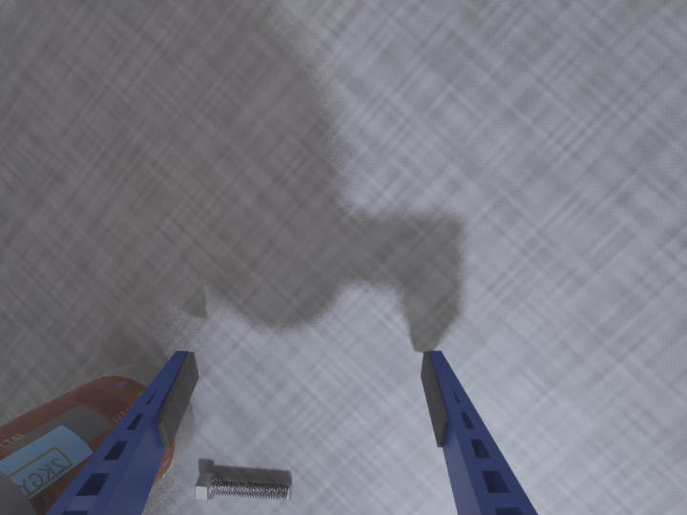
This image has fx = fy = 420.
How far off is the bolt @ x=239, y=488 from whoever took this picture? Answer in a sentence.

That's 17 cm.

Can you estimate how far the bottle @ x=72, y=438 is from pixel x=591, y=282? Tell me briefly.

Straight line: 17 cm.

how far away is the bottle @ x=72, y=438 from the camera in this shot
Answer in a sentence.

The bottle @ x=72, y=438 sits about 12 cm away.

